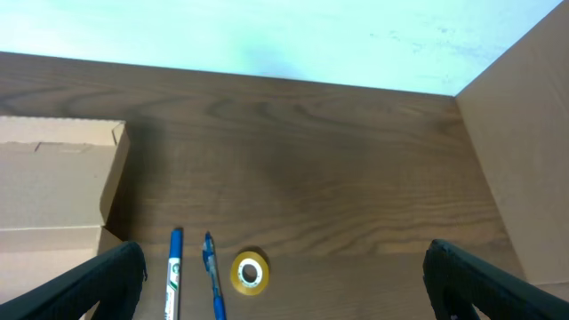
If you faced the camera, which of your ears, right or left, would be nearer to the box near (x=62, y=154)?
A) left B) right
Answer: B
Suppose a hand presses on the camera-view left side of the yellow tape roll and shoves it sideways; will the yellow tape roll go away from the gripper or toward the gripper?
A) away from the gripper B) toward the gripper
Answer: B
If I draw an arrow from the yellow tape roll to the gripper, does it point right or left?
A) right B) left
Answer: A
